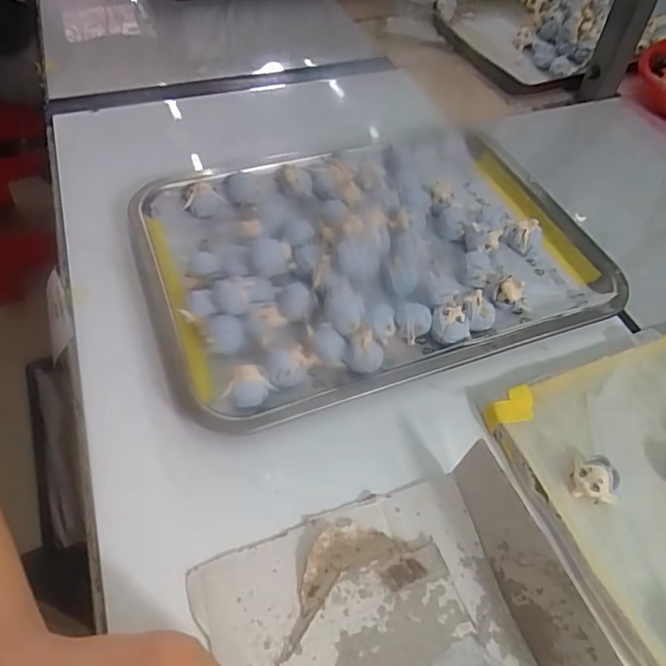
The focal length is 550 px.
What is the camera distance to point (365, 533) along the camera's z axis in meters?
0.32

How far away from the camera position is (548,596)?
0.893ft

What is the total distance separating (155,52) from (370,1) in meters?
0.42

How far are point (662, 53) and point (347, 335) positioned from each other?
0.62 m

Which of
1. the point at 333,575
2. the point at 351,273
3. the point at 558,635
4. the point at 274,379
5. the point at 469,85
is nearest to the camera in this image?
the point at 558,635

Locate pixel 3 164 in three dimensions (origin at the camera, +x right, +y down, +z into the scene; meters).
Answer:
(-0.738, -0.377, 1.230)

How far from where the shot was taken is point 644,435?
37.1cm

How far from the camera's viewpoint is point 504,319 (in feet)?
1.40

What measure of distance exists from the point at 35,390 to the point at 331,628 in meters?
1.08

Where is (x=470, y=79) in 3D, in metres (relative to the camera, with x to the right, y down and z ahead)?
(0.174, -0.321, 0.695)

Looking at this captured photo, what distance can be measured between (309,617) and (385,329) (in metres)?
0.19

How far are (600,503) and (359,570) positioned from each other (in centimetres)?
15.3

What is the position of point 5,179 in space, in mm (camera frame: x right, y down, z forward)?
(-754, -354, 1266)

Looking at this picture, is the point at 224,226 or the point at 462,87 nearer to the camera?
the point at 224,226

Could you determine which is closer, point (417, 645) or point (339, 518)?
point (417, 645)

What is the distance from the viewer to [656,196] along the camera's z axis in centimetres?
55.6

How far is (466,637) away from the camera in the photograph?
0.937 feet

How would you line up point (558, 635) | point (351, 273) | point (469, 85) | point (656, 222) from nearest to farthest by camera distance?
point (558, 635) → point (351, 273) → point (656, 222) → point (469, 85)

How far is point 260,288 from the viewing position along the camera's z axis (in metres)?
0.40

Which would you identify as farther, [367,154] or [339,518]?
[367,154]

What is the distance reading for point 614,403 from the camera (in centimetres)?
38.5

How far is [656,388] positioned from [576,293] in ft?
0.31

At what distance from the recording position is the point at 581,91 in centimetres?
68.1
